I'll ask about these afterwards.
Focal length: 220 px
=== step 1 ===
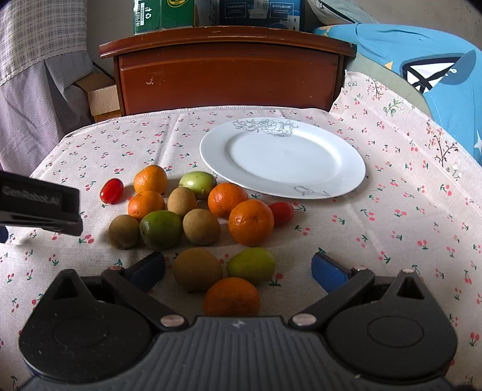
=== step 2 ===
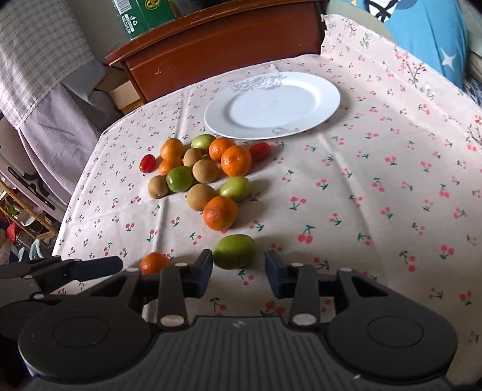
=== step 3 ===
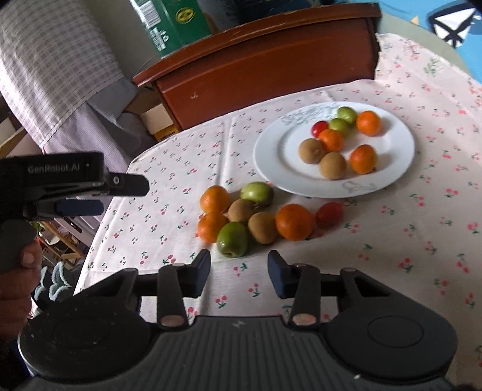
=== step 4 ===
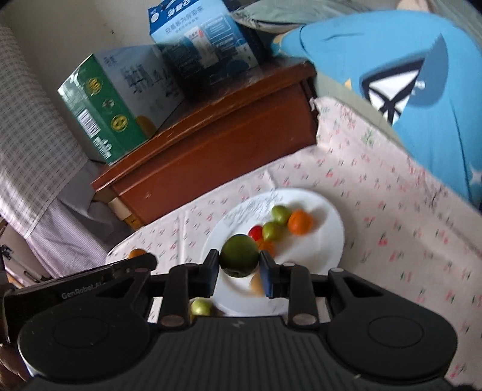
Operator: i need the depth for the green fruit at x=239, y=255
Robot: Somewhere near 136 millimeters.
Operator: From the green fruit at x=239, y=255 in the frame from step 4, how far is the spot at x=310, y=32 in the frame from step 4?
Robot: It comes to 334 millimeters.
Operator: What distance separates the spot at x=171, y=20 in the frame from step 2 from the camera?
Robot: About 320 millimeters from the camera.
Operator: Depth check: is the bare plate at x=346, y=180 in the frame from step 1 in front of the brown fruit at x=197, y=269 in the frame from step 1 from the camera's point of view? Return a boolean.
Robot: False
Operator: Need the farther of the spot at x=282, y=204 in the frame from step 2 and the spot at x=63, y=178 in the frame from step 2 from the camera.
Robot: I'd go with the spot at x=63, y=178 in the frame from step 2.
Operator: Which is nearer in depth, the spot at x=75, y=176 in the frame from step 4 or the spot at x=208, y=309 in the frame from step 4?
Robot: Looks like the spot at x=208, y=309 in the frame from step 4.
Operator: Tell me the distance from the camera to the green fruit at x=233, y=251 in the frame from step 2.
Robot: Depth: 167 millimeters.
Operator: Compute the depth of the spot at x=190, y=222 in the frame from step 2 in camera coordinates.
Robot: The camera is 226 millimeters from the spot at x=190, y=222 in the frame from step 2.
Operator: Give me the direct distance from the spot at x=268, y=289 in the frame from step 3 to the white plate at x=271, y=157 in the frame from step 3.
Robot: Somewhere around 164 millimeters.
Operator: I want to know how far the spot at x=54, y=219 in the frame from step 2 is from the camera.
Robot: Looks like 738 millimeters.
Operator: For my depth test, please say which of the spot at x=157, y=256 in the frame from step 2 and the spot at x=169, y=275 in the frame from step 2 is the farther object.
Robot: That would be the spot at x=157, y=256 in the frame from step 2.
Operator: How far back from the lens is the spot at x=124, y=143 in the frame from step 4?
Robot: Maybe 367 millimeters.
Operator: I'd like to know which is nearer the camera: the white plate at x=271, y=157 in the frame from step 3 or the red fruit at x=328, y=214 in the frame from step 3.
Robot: The red fruit is the nearer one.
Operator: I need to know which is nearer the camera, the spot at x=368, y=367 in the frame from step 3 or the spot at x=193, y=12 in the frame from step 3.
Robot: That's the spot at x=368, y=367 in the frame from step 3.
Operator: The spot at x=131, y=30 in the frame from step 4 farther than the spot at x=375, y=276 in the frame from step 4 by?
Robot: That's about 334 millimeters.
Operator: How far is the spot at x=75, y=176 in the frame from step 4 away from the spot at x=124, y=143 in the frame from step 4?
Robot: Straight line: 368 millimeters.
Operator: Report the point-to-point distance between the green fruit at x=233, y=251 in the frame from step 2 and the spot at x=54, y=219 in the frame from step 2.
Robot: Looks like 979 millimeters.
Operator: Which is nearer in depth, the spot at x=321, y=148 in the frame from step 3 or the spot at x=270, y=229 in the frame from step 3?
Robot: the spot at x=270, y=229 in the frame from step 3
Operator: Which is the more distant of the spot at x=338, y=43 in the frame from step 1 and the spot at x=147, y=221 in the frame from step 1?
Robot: The spot at x=338, y=43 in the frame from step 1, I'd say.
